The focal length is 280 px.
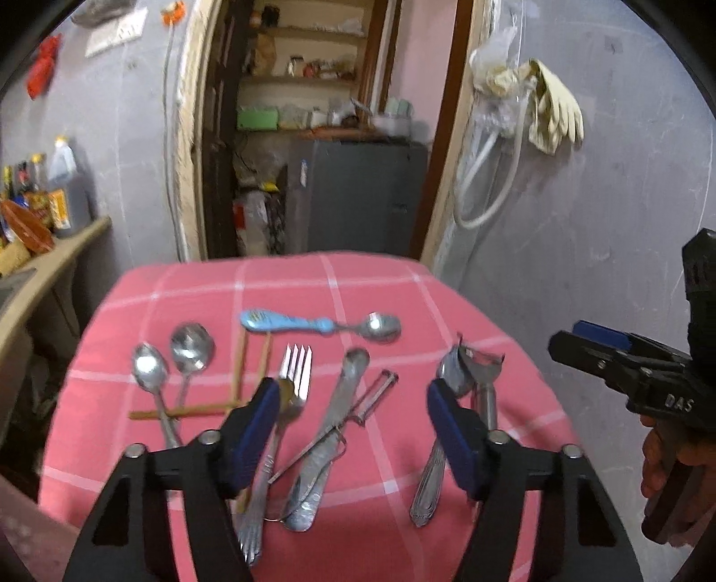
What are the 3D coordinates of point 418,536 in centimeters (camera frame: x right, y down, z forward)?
(3.9, 13.7, 12.4)

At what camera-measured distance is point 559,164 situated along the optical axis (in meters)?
0.449

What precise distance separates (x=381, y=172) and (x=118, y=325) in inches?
39.70

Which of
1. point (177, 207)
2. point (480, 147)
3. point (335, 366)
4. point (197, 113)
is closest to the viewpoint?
point (335, 366)

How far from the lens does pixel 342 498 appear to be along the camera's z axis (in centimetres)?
14.8

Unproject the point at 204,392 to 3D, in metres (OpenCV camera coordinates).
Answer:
(-0.121, 0.065, 0.194)

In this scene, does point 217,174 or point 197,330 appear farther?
point 217,174

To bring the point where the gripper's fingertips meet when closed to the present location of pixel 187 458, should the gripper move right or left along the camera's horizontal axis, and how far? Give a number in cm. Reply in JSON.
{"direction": "left", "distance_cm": 4.7}

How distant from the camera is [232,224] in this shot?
1.320 meters

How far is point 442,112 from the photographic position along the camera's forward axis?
63.4 cm

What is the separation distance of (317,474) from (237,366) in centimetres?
10.8

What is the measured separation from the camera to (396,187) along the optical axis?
1.038 metres

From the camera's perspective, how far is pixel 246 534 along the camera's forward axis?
11.5cm

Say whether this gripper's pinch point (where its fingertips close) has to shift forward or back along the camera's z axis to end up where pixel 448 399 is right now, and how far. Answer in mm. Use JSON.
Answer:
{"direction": "back", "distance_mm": 35}

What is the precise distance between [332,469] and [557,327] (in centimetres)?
63.3

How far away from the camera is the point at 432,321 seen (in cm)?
28.1

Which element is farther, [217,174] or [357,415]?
[217,174]

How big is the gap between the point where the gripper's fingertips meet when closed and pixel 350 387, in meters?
0.090

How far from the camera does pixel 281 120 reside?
4.581 ft

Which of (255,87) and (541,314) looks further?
(255,87)

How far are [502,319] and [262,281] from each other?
69.3 cm

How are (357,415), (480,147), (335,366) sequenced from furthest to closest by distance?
(480,147) → (335,366) → (357,415)

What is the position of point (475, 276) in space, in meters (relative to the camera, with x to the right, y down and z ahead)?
(0.390, -0.117, 0.824)

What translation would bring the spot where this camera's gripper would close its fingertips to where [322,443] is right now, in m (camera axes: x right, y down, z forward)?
(-0.022, 0.058, 0.048)

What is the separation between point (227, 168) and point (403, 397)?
54.45 inches

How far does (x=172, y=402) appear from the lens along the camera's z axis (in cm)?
17.9

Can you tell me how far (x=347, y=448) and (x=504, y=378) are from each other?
0.159 metres
